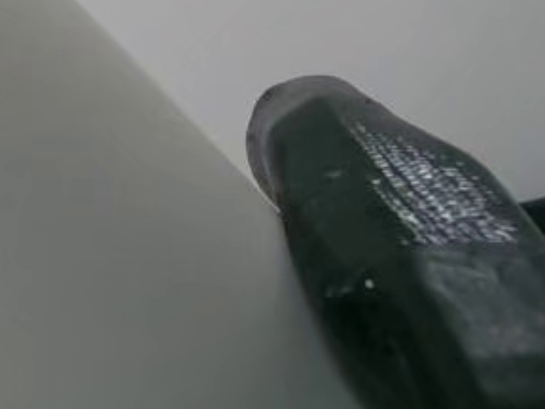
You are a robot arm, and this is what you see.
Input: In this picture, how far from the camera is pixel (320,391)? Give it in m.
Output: 0.069 m.
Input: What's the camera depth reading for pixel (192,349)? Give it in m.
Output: 0.063 m.
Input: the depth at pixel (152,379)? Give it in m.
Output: 0.062 m.
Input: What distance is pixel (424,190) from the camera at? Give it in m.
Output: 0.063 m.
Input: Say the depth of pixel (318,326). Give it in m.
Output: 0.069 m.
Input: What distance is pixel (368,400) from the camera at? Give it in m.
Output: 0.070 m.
